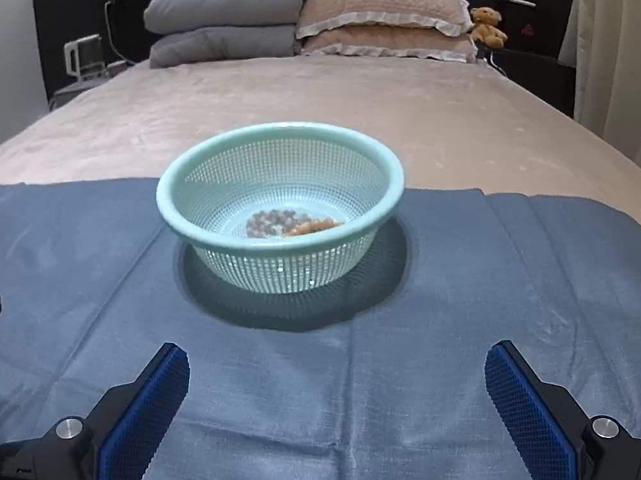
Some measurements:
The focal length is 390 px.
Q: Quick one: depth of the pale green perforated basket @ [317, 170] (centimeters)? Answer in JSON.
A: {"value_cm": 40.4}
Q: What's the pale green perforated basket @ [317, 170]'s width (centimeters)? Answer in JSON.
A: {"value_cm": 17.1}
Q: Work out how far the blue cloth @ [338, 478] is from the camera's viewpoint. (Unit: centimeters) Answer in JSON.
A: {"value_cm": 18.1}
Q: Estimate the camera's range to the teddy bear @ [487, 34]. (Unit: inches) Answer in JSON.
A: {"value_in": 56.5}
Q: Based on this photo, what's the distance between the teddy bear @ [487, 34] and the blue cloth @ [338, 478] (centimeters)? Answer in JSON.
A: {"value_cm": 174.2}
